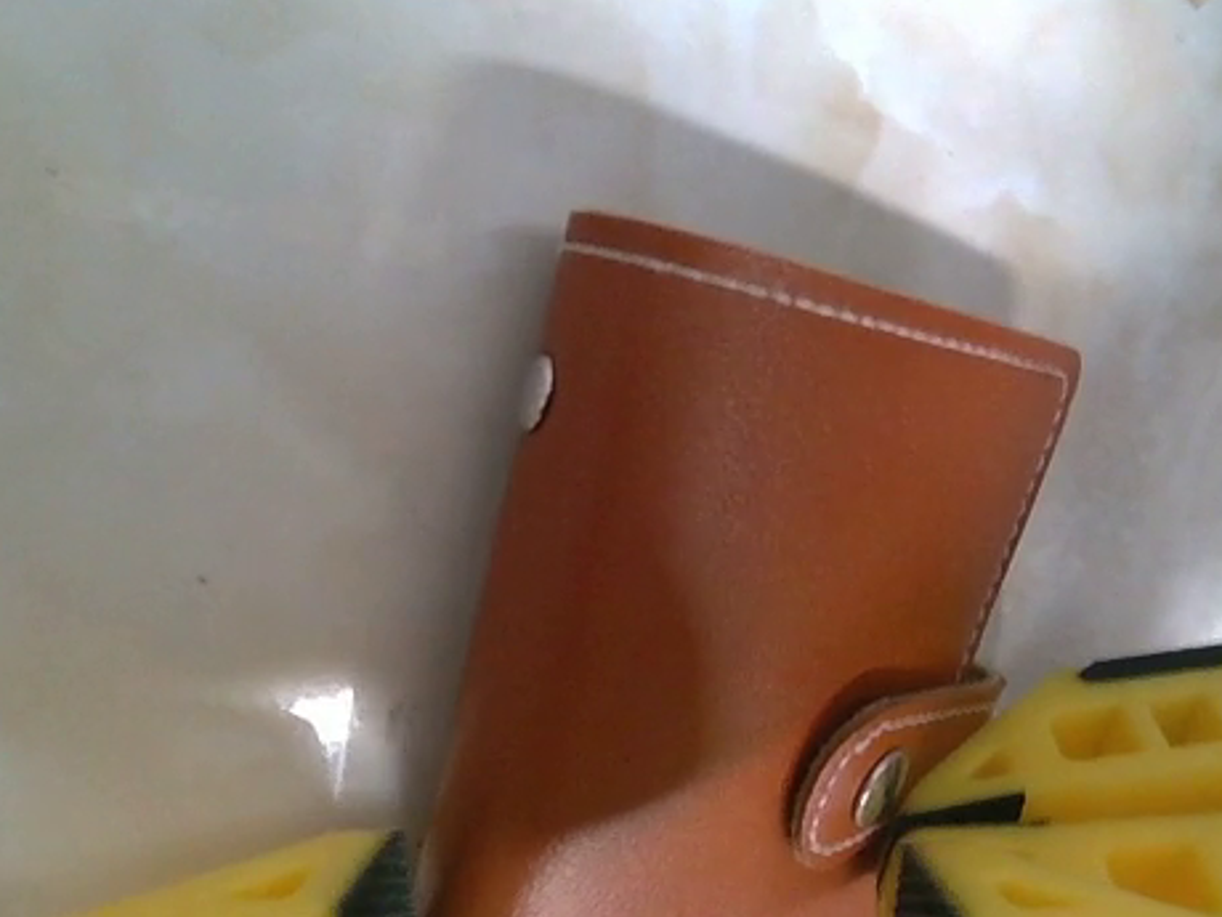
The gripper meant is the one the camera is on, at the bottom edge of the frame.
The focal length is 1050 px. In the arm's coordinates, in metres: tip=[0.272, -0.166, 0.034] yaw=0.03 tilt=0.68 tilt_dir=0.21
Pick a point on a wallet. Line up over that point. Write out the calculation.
Wallet: pixel (715, 604)
Going straight down, the gripper lands at: (621, 860)
Gap right in the image ≈ 0.010 m
Gap up in the image ≈ 0.024 m
Image right, in the arm's axes = (cos(yaw), sin(yaw)) = (cos(0.03), sin(0.03)) = (1.000, 0.030)
Image up, in the arm's axes = (-sin(yaw), cos(yaw)) = (-0.030, 1.000)
Move = gap right · image right + gap up · image up = 0.010 · (1.000, 0.030) + 0.024 · (-0.030, 1.000) = (0.009, 0.024) m
New position = tip + move = (0.272, -0.166) + (0.009, 0.024) = (0.281, -0.142) m
Distance to move = √(0.009² + 0.024²) = 0.026 m
Lined up to begin with (within 0.02 m)? 0.026 ≥ 0.02, so no
